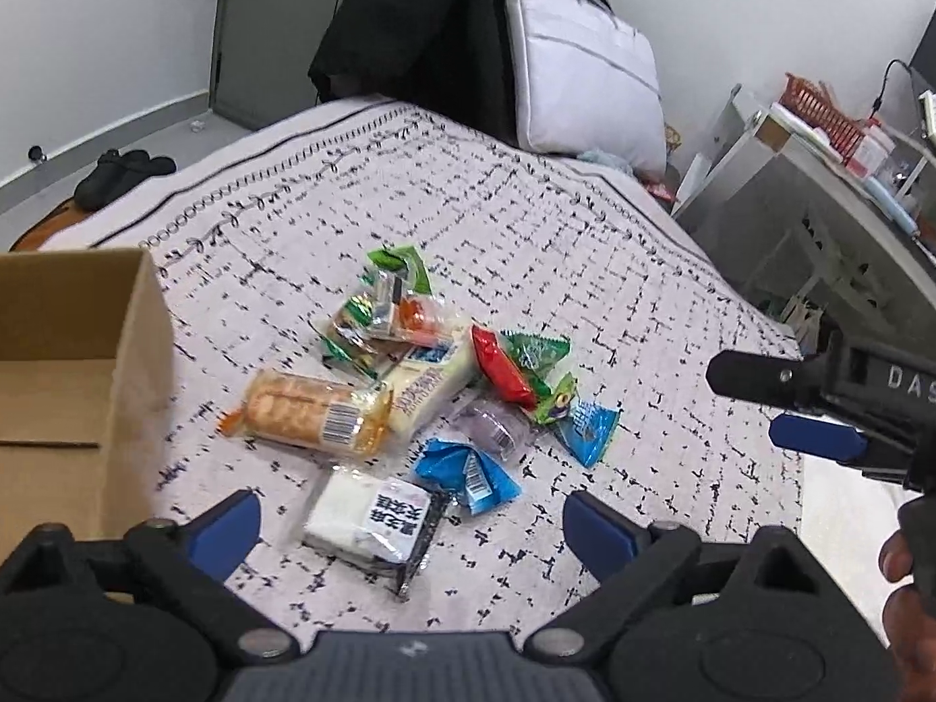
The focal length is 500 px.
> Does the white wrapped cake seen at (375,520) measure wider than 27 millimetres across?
Yes.
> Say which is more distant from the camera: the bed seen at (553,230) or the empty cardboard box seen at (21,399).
The bed is further.
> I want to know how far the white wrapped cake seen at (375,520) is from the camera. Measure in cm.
Around 25.6 centimetres.
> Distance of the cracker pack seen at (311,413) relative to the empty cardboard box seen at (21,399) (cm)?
About 20.8 centimetres apart.
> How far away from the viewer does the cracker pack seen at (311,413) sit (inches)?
It's about 11.1 inches away.
